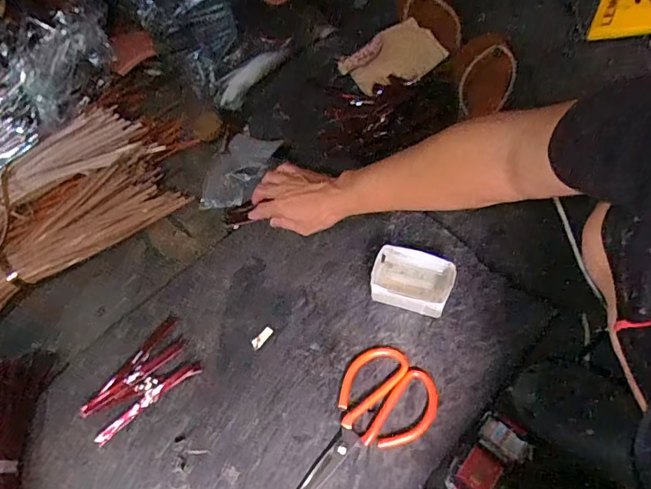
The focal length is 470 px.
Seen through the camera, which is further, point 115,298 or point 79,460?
point 115,298

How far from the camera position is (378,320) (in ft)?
2.07

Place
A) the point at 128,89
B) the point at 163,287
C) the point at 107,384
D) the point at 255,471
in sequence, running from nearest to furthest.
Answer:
the point at 255,471 < the point at 107,384 < the point at 163,287 < the point at 128,89

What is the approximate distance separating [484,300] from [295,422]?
0.29 metres

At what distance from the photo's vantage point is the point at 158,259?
71.6 centimetres

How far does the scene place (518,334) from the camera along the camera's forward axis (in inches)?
24.05

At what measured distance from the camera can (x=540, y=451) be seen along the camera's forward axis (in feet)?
1.83

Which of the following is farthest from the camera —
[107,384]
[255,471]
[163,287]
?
[163,287]

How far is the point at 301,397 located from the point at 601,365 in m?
0.38

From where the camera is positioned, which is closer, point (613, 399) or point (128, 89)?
point (613, 399)

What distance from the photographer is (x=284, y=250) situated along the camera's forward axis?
0.69m

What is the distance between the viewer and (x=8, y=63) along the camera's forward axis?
84.1 centimetres

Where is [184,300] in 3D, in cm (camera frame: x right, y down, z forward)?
(-20.0, 7.9, 66.5)

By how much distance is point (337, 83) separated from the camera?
2.740 ft

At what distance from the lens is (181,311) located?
2.154 feet

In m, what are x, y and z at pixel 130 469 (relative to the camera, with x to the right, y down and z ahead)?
(-0.237, 0.274, 0.569)

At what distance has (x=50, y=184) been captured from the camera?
2.528 ft

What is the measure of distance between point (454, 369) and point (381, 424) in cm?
11.5

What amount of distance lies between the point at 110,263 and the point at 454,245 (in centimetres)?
52.8

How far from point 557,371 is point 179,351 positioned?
487 millimetres

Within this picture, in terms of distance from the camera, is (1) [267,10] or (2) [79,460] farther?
(1) [267,10]

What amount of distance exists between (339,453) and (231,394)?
15.6 cm

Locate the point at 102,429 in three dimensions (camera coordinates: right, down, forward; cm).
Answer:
(-28.1, 23.4, 59.0)
